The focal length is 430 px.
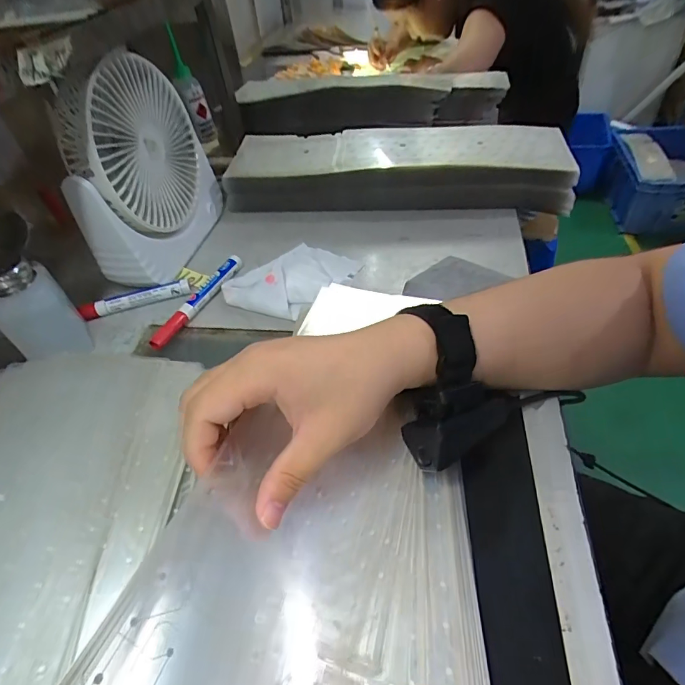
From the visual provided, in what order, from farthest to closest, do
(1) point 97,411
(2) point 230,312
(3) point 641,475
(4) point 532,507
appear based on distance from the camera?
(3) point 641,475, (2) point 230,312, (1) point 97,411, (4) point 532,507

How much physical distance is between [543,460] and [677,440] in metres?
1.202

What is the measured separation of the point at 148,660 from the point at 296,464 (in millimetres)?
101

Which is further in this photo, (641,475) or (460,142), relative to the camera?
(641,475)

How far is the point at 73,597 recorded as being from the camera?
0.234 m

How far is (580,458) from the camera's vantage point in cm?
64.1

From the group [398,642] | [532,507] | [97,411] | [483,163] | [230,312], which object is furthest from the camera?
[483,163]

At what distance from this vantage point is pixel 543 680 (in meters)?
0.215

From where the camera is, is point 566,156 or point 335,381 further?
point 566,156

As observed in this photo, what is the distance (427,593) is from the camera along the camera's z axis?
0.226m

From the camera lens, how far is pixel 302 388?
0.223 m

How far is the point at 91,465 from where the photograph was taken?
0.950 ft

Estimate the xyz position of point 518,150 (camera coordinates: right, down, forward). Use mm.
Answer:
(220, -240, 532)

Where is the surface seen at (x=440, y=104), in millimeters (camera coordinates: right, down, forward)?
(152, -369, 660)

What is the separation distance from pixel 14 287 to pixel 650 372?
0.534m

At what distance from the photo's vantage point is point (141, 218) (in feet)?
1.423

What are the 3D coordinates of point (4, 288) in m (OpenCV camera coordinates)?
(-0.285, -0.046, 0.360)

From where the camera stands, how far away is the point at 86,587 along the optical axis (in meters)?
0.239

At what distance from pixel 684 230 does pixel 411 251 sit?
7.434 feet

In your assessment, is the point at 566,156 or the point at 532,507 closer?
the point at 532,507

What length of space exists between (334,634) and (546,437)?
0.642ft

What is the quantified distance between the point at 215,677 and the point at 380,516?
0.374 feet

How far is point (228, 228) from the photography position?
1.851 ft
